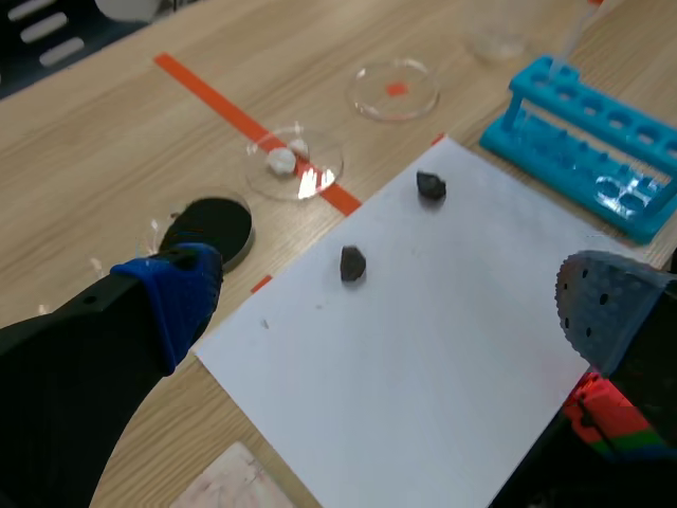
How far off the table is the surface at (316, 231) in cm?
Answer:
0.0cm
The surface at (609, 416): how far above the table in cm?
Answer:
1.9cm
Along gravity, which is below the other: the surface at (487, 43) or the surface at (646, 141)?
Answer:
The surface at (487, 43)
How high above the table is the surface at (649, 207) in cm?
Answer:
2.1cm
